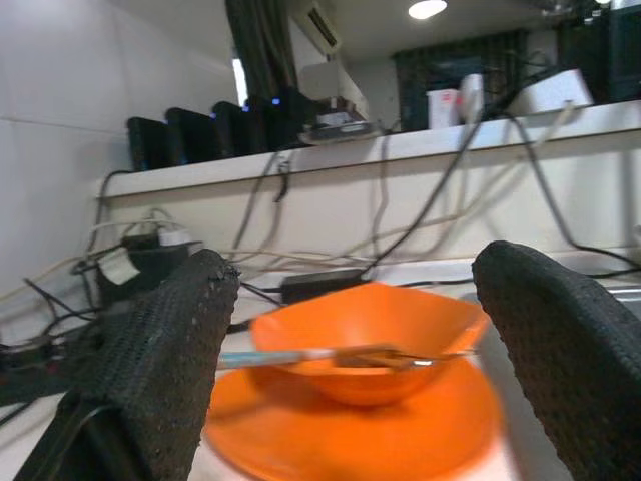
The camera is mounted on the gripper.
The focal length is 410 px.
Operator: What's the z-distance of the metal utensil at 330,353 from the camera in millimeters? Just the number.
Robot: 309
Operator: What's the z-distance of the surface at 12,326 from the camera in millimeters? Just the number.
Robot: 592
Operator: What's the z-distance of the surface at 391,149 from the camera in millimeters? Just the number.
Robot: 609
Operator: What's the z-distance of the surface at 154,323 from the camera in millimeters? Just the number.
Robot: 67
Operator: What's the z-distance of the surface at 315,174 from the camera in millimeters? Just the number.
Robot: 668
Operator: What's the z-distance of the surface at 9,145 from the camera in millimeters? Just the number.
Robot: 621
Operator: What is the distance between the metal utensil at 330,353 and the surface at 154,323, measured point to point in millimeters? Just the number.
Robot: 254
